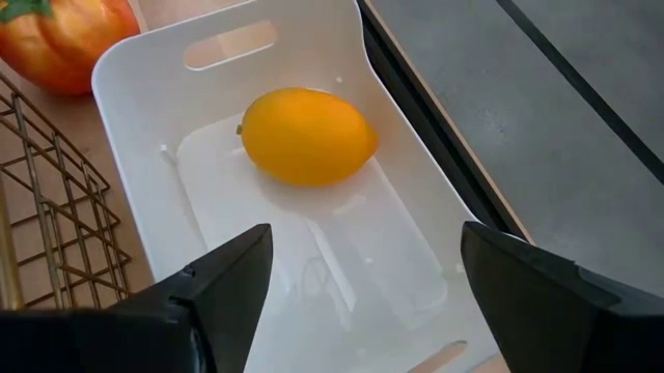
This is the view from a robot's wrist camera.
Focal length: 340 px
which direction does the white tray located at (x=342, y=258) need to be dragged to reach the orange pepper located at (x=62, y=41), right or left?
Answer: left
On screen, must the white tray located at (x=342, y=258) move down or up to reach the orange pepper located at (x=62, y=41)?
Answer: up
